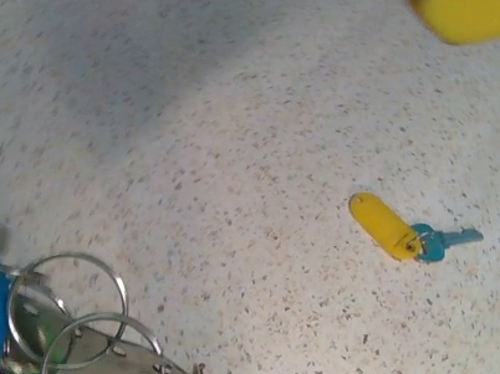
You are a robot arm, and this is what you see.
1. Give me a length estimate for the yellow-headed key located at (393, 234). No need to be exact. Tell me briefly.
Approximately 5 cm.
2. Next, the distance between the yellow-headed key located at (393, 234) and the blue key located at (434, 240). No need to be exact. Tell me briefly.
That's roughly 3 cm.
